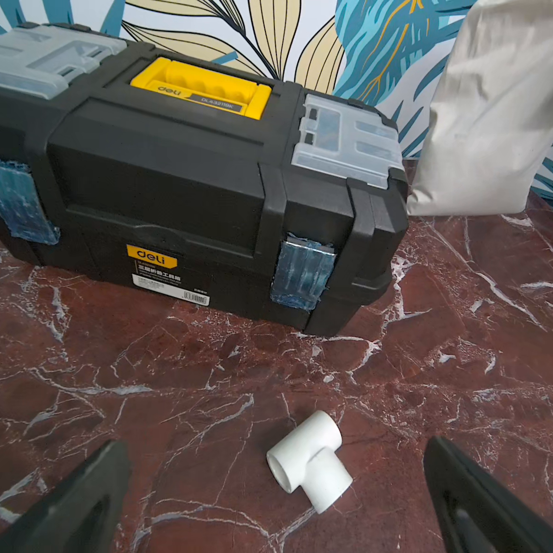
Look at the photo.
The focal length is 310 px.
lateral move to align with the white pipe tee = Right by 2.4cm
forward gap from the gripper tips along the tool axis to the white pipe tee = 9.9cm
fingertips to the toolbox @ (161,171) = 20.4cm
